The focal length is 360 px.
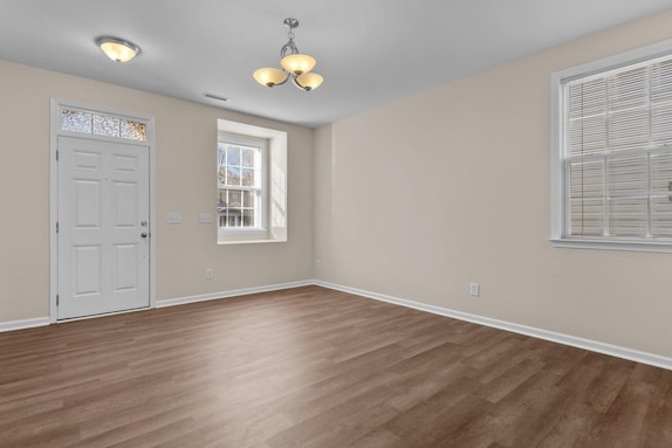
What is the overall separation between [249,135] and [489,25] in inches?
155

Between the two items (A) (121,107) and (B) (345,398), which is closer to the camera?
(B) (345,398)

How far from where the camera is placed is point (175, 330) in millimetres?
3563

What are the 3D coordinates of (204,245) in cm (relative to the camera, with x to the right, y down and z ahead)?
(-183, 29, 488)

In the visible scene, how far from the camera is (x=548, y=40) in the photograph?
10.5 feet

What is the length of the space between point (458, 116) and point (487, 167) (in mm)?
707

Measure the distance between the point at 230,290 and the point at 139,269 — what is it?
4.16 feet

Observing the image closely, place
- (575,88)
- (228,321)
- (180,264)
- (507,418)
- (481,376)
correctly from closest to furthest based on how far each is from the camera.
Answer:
(507,418) < (481,376) < (575,88) < (228,321) < (180,264)

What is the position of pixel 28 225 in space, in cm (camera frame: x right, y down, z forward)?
(-320, 1, 360)

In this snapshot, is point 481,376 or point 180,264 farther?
point 180,264

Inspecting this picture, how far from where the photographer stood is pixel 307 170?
19.9 feet

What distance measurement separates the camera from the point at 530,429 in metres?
1.96

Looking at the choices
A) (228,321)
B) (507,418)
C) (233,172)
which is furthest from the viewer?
(233,172)

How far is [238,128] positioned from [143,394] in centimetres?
412

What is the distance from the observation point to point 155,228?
174 inches

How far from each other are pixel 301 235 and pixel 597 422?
15.0 feet

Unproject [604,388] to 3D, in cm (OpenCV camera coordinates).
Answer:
(176, 108, 244)

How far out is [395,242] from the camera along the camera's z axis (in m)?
4.83

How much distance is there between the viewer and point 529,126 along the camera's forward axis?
3.51m

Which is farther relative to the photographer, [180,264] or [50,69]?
[180,264]

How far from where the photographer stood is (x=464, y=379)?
2.53 meters

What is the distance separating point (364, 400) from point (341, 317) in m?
1.88

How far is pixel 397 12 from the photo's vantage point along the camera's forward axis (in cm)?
272
